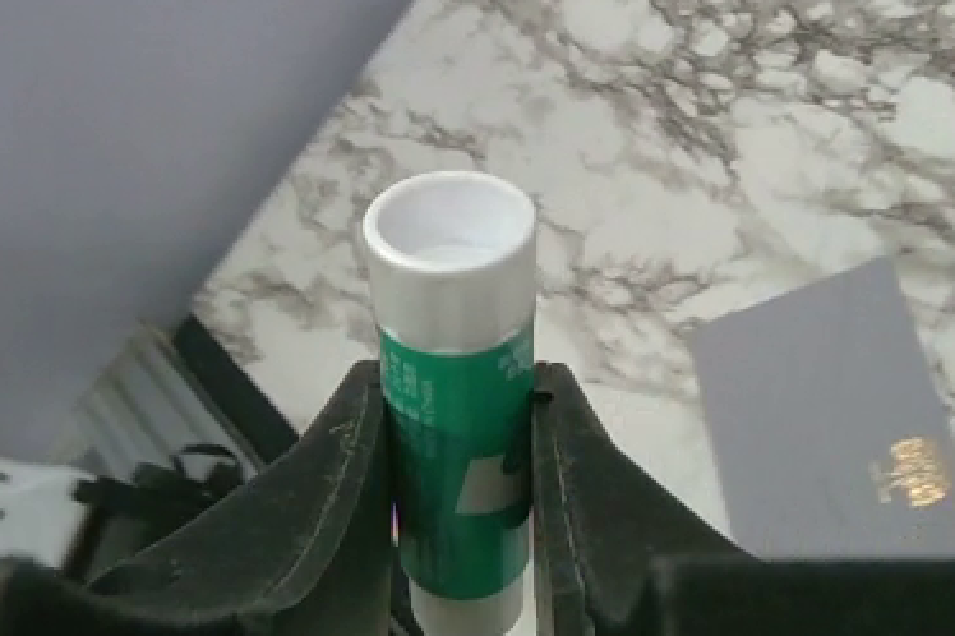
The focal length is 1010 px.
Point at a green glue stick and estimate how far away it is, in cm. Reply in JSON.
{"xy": [448, 236], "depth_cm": 11.3}
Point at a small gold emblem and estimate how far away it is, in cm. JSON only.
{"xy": [915, 473], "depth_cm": 44.5}
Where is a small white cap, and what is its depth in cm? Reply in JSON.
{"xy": [455, 621], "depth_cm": 14.8}
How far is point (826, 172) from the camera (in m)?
0.541
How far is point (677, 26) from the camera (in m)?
0.649
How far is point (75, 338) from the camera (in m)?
0.800
